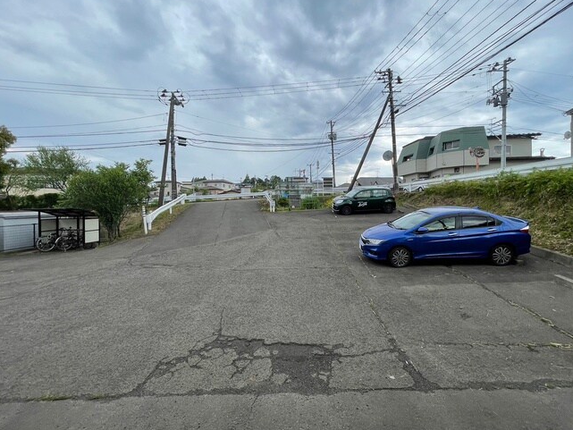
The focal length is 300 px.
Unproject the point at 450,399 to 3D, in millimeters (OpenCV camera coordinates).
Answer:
(1574, 1767, 2847)

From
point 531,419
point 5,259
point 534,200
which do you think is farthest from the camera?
point 5,259

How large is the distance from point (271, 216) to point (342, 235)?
633 centimetres

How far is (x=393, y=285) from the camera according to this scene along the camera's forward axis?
6151 millimetres

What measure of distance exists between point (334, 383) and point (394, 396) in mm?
588

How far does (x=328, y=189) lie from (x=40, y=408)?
2895 cm

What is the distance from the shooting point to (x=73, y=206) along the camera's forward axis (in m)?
15.0

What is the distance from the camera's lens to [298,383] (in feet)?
10.2

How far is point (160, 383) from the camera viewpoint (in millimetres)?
3230

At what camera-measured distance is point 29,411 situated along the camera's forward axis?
287 cm

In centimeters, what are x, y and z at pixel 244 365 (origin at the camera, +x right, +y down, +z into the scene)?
(-48, 174, 351)

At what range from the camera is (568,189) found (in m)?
8.93

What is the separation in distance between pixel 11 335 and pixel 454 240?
8.71 meters

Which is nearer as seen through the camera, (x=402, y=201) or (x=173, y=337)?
(x=173, y=337)

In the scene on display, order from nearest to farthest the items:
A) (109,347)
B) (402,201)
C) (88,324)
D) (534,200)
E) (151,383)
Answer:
1. (151,383)
2. (109,347)
3. (88,324)
4. (534,200)
5. (402,201)

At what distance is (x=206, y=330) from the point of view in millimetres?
4416

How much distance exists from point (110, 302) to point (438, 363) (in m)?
5.51

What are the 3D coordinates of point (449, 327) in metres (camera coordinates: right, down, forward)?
(2.40, 1.65, 4.34)

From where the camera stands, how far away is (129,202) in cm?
1555

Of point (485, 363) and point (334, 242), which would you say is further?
point (334, 242)

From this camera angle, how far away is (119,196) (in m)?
15.0

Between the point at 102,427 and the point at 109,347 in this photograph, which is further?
the point at 109,347

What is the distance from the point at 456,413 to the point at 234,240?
963 centimetres
